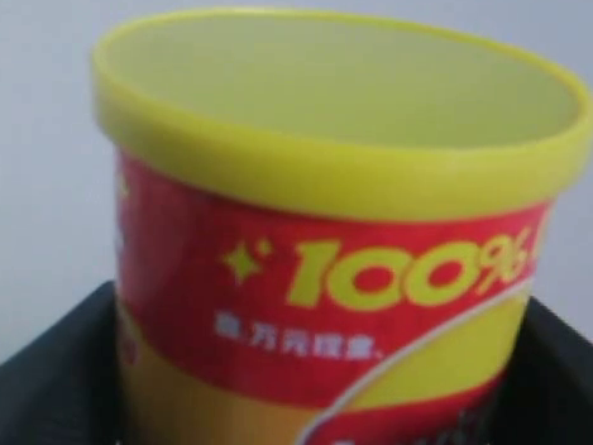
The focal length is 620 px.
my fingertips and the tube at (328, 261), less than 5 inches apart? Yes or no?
yes

